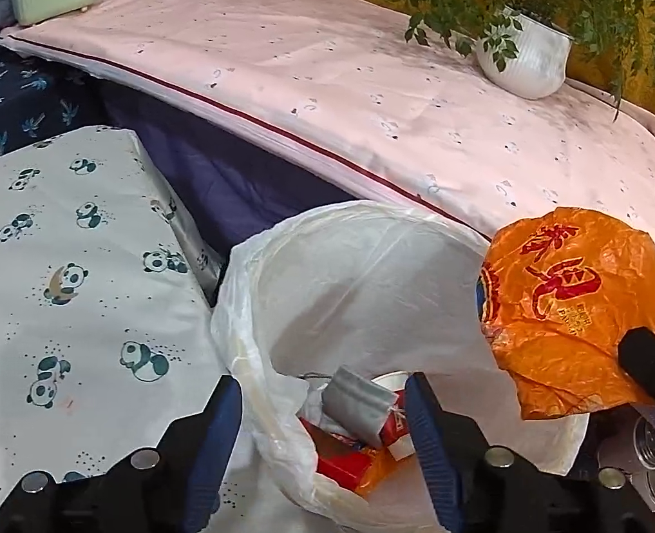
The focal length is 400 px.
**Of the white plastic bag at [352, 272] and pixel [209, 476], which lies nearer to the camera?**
Pixel [209, 476]

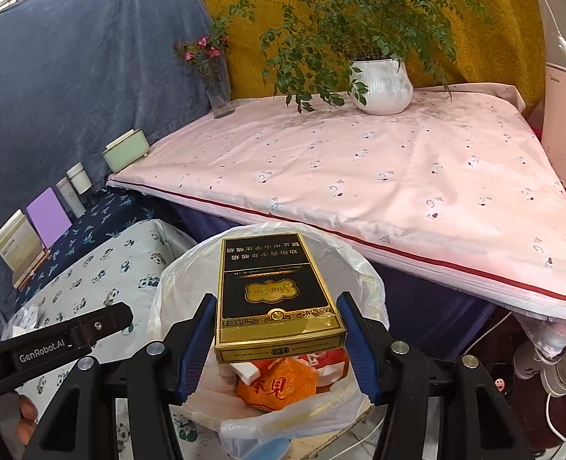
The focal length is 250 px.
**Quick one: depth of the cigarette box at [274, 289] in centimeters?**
About 11.9 centimeters

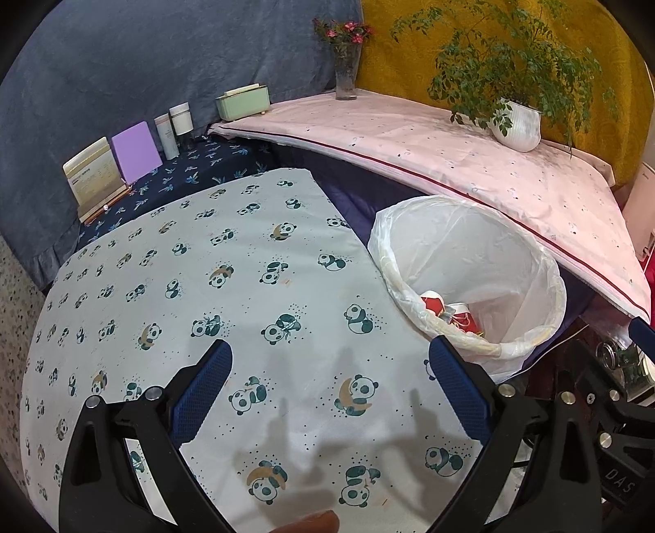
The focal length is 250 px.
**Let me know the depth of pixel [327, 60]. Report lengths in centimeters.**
About 92.8 centimeters

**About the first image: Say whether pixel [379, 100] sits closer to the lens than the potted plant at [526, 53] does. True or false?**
True

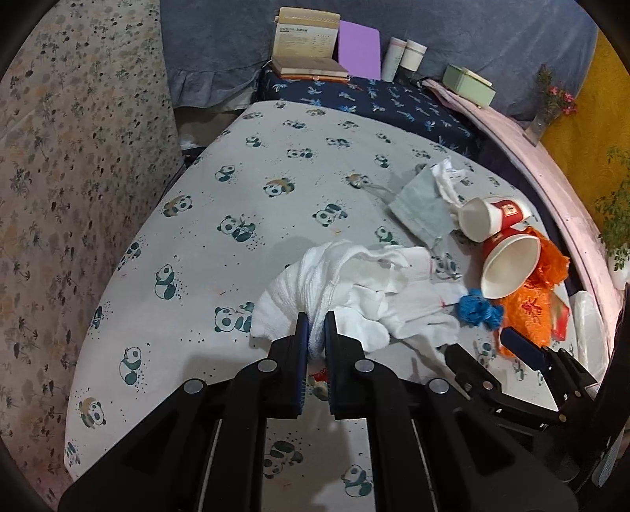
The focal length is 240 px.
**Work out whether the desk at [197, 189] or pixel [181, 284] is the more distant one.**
The desk at [197, 189]

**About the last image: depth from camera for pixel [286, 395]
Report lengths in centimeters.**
About 6.8 centimeters

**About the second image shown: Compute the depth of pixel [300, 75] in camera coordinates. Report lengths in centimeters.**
About 49.4 centimeters

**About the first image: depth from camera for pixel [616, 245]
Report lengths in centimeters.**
About 15.0 centimeters

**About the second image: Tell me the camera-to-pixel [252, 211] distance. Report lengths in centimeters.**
About 34.8 centimeters

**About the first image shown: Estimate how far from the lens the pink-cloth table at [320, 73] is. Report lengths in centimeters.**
About 44.2 centimeters

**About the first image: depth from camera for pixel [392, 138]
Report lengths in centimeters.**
About 35.0 centimeters

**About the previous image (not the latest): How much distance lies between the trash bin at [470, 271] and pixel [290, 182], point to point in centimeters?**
About 36.0 centimeters

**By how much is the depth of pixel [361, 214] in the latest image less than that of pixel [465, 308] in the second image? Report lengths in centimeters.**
13.5 centimeters

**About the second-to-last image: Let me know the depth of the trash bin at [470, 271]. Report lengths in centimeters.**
About 39.0 centimeters

